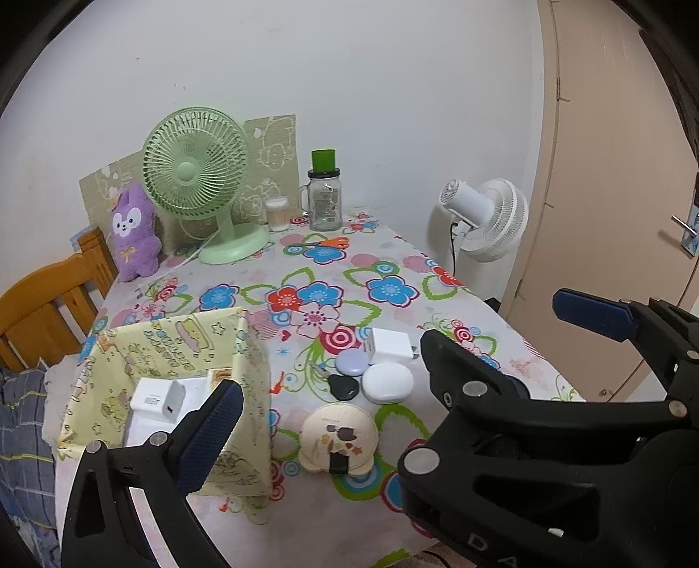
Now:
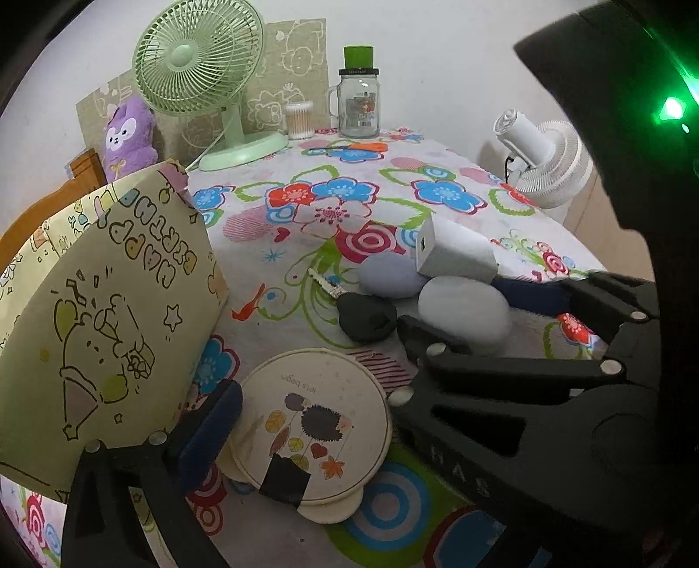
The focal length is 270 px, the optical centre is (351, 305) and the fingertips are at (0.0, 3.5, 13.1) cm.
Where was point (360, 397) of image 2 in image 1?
[359, 420]
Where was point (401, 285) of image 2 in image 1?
[359, 369]
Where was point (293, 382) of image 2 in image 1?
[327, 420]
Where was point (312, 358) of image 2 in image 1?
[332, 407]
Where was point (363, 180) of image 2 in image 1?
[332, 284]
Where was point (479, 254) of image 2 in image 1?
[399, 349]
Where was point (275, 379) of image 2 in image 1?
[318, 420]
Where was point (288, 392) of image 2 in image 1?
[327, 424]
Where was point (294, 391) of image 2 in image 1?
[329, 423]
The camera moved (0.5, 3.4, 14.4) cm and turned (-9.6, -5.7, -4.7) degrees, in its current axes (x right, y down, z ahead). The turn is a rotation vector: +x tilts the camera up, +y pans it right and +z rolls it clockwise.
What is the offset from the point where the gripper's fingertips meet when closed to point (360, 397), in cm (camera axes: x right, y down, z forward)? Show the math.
Same point in image 1: (359, 420)
Lens distortion: too large to triangulate
Depth ≈ 11.1 cm
Right of the camera = (x - centre x) × depth / focal length = (360 - 351) × 11.1 / 270 = 0.4 cm
Down from the camera = (y - centre y) × depth / focal length = (397 - 305) × 11.1 / 270 = 3.8 cm
From the fingertips = (right, down, depth) - fingertips = (0.4, 3.8, 11.1) - (0.0, 3.5, 13.1) = (0.4, 0.3, -2.0) cm
Between the fingers? yes
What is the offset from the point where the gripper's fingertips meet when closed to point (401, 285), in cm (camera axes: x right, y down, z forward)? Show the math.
Same point in image 1: (359, 369)
Lens distortion: too large to triangulate
Depth ≈ 15.5 cm
Right of the camera = (x - centre x) × depth / focal length = (401 - 351) × 15.5 / 270 = 2.9 cm
Down from the camera = (y - centre y) × depth / focal length = (285 - 305) × 15.5 / 270 = -1.1 cm
From the fingertips = (right, down, depth) - fingertips = (2.9, -1.1, 15.5) - (0.0, 3.5, 13.1) = (2.9, -4.6, 2.4) cm
Between the fingers? no
